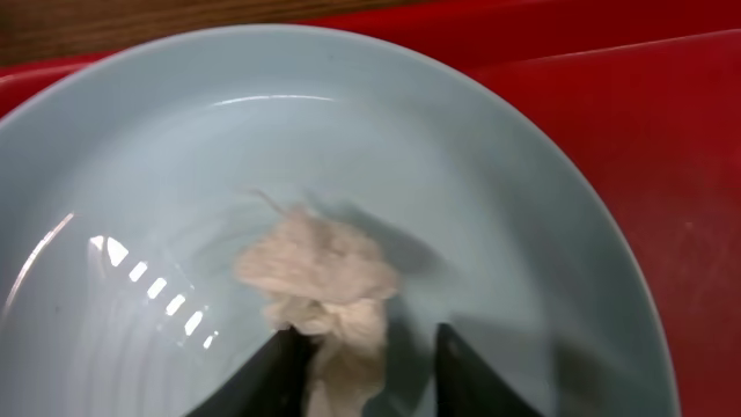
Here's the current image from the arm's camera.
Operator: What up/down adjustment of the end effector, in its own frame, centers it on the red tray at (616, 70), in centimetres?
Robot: It's 6.0 centimetres up.
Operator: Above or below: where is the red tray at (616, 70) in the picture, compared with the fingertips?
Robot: The red tray at (616, 70) appears above the fingertips in the picture.
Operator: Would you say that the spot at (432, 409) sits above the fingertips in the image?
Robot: No.
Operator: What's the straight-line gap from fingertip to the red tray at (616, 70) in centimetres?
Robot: About 11.4 centimetres from the red tray.
